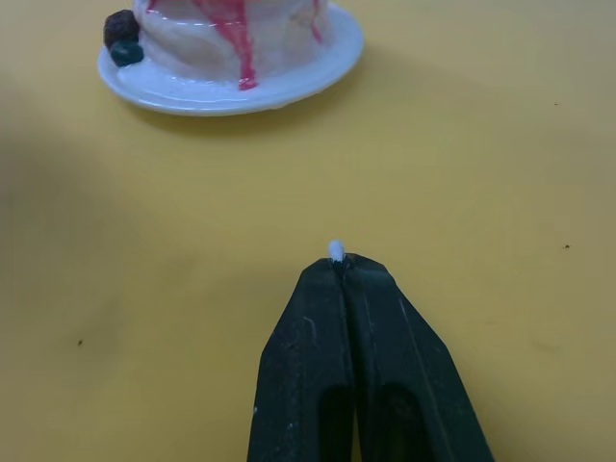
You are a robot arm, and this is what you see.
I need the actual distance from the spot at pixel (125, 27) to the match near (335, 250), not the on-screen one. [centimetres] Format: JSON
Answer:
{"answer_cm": 14.2}
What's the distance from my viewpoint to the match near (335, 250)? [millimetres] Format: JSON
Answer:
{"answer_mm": 101}
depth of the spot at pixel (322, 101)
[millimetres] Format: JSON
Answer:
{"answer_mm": 156}
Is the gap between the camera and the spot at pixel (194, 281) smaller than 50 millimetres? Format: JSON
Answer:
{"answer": false}
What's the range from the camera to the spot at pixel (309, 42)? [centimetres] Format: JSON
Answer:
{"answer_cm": 15.2}
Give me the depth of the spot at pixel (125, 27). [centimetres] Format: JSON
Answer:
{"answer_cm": 16.2}
